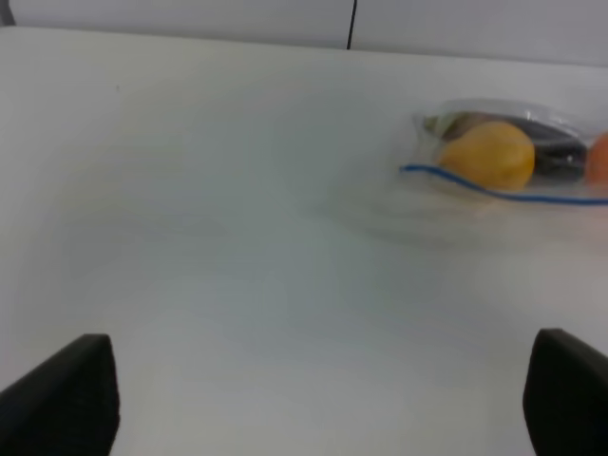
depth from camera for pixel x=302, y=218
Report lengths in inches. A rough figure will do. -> 21 inches
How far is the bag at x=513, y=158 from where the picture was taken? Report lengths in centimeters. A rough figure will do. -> 53 centimeters
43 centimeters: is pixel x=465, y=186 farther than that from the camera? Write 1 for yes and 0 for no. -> 1
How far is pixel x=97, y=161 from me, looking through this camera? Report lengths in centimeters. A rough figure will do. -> 56 centimeters
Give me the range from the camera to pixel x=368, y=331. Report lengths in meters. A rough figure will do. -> 0.46 meters
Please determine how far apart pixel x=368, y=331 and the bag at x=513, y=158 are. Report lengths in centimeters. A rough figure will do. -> 21 centimeters
